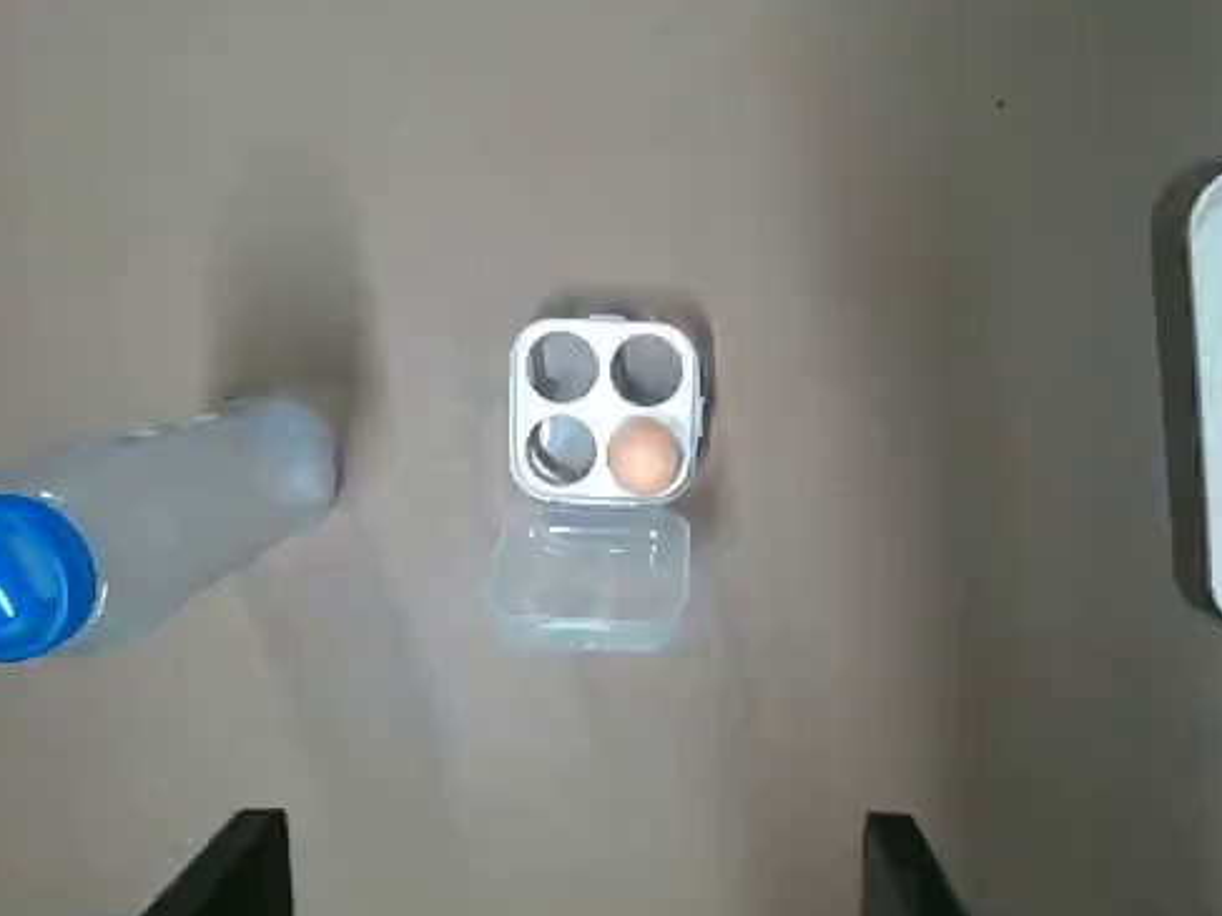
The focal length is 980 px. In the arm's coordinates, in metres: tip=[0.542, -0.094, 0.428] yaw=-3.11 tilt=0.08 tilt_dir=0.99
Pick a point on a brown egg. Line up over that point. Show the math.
Brown egg: pixel (643, 447)
Going straight down, the gripper lands at: (662, 469)
Gap right in the picture ≈ -0.011 m
Gap up in the picture ≈ 0.011 m
Picture right, in the arm's axes = (cos(yaw), sin(yaw)) = (cos(-3.11), sin(-3.11)) = (-1.000, -0.032)
Picture up, in the arm's axes = (-sin(yaw), cos(yaw)) = (0.032, -1.000)
Move = gap right × picture right + gap up × picture up = -0.011 × (-1.000, -0.032) + 0.011 × (0.032, -1.000) = (0.011, -0.011) m
New position = tip + move = (0.542, -0.094) + (0.011, -0.011) = (0.553, -0.105) m
Length of the move = √(0.011² + (-0.011)²) = 0.016 m
Lined up before moving (within 0.02 m)? 0.016 < 0.02, so yes
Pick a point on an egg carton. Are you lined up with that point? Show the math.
Egg carton: pixel (588, 372)
Going straight down, the gripper lands at: (662, 469)
Gap right in the picture ≈ -0.042 m
Gap up in the picture ≈ 0.051 m
Picture right, in the arm's axes = (cos(yaw), sin(yaw)) = (cos(-3.11), sin(-3.11)) = (-1.000, -0.032)
Picture up, in the arm's axes = (-sin(yaw), cos(yaw)) = (0.032, -1.000)
Move = gap right × picture right + gap up × picture up = -0.042 × (-1.000, -0.032) + 0.051 × (0.032, -1.000) = (0.044, -0.050) m
New position = tip + move = (0.542, -0.094) + (0.044, -0.050) = (0.586, -0.144) m
Length of the move = √(0.044² + (-0.050)²) = 0.067 m
Lined up (within 0.02 m)? 0.067 ≥ 0.02, so no
